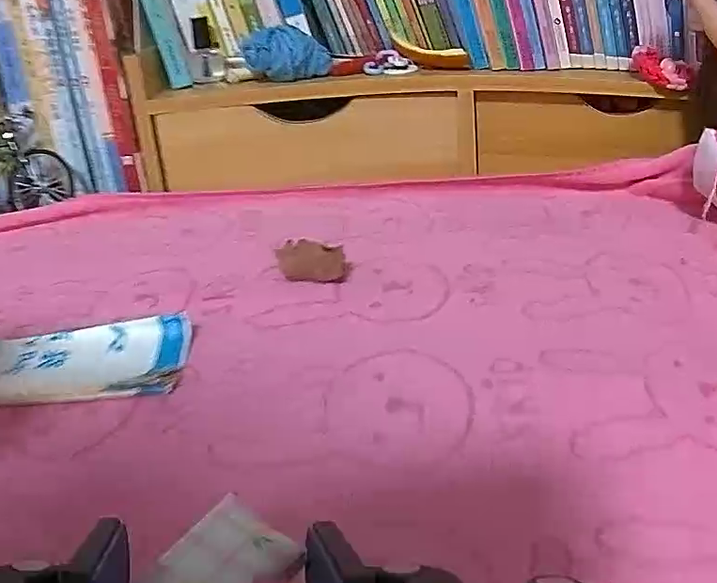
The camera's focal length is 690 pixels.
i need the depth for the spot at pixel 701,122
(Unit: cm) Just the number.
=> 48.0
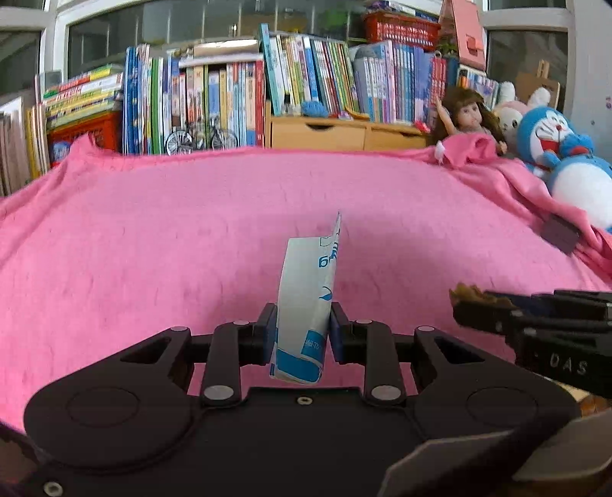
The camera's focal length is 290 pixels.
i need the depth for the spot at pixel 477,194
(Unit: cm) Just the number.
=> 49.9
